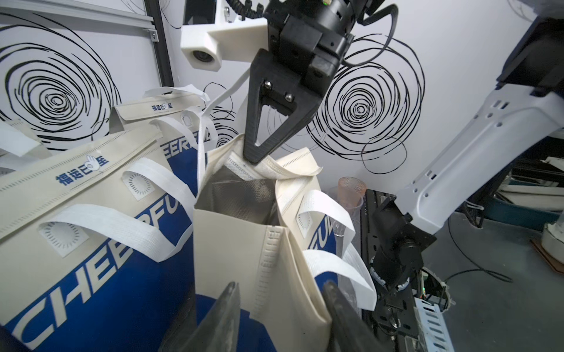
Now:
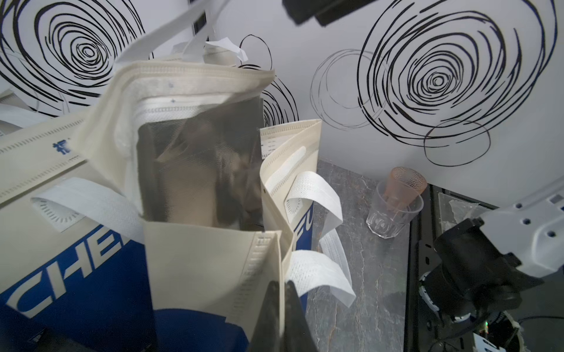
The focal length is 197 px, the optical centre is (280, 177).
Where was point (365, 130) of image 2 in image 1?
[316, 152]
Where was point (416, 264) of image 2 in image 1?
[367, 251]
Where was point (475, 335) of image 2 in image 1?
[416, 299]
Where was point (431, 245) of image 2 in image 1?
[377, 236]
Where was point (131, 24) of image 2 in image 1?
[101, 77]
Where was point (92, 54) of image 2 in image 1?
[60, 102]
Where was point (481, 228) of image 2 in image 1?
[395, 201]
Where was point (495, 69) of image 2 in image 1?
[395, 99]
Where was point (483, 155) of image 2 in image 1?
[404, 161]
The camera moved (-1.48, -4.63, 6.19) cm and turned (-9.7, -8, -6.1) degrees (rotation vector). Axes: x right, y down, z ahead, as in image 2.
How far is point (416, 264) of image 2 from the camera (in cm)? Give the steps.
Match in image 1: (367, 251)
Lens distortion: small, but non-square pixels can throw off triangulation
Depth by eye ≈ 37.5 cm
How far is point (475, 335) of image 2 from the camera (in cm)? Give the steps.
Match in image 1: (416, 299)
Lens distortion: small, but non-square pixels can throw off triangulation
Depth by eye ≈ 29.8 cm
